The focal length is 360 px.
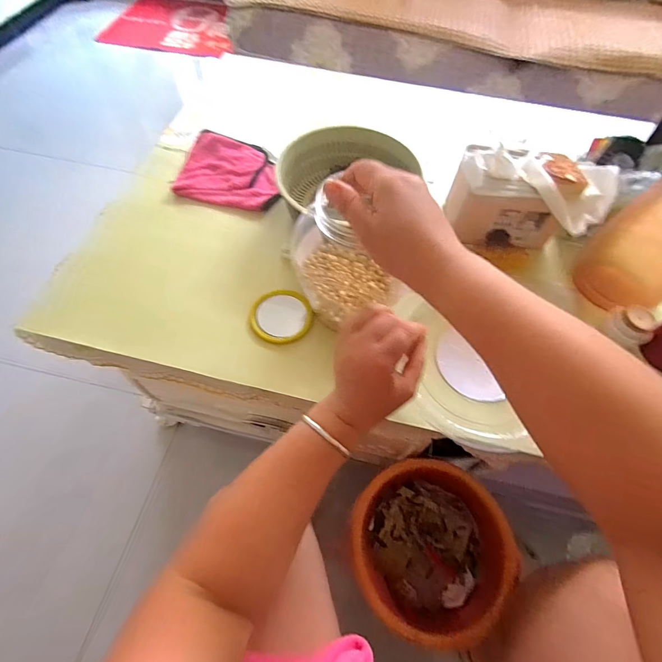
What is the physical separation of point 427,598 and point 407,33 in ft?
4.71

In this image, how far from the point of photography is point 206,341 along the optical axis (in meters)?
0.56

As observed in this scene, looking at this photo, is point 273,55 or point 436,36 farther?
point 273,55

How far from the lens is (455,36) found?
1.09m

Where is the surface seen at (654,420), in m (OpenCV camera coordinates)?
(0.172, 0.047, 0.193)

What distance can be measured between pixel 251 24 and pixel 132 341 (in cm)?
120.9

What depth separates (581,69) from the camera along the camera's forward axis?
3.629ft

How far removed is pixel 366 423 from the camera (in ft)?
1.16

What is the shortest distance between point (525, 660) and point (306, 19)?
61.48 inches

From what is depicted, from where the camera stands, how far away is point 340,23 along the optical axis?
1.12 meters

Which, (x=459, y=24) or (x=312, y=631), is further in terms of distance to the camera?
(x=459, y=24)

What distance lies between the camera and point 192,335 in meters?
0.56

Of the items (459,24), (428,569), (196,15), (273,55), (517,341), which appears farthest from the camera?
(196,15)

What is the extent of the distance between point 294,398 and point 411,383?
0.613ft

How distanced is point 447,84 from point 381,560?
52.72 inches

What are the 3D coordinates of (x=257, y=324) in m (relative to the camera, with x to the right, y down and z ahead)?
(-0.102, -0.009, 0.501)

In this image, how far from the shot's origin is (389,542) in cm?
64.5

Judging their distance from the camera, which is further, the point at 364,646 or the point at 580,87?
the point at 580,87

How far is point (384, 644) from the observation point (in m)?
0.80

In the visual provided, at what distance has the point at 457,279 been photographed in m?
0.26

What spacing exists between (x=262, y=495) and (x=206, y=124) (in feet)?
2.44

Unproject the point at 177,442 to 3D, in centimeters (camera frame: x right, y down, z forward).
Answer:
(-38.6, 28.0, 91.4)

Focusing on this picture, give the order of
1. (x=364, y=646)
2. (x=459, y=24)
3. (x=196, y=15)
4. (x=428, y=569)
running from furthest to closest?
(x=196, y=15) > (x=459, y=24) > (x=428, y=569) > (x=364, y=646)
